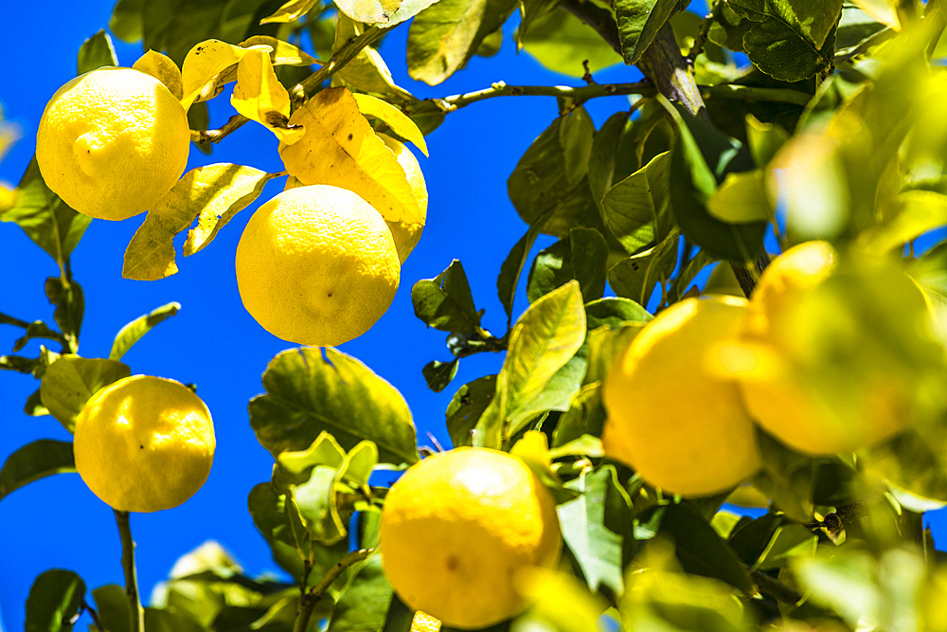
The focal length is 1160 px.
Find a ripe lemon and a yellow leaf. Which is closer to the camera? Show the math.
Ripe lemon: pixel (681, 401), depth: about 41.3 cm
Yellow leaf: pixel (183, 212), depth: about 57.6 cm
Compare the depths: 41.3 < 57.6
Answer: ripe lemon
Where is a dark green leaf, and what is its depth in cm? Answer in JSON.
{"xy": [331, 406], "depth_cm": 51.2}
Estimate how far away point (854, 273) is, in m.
0.351
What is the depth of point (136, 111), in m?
0.540
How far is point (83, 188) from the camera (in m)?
0.539
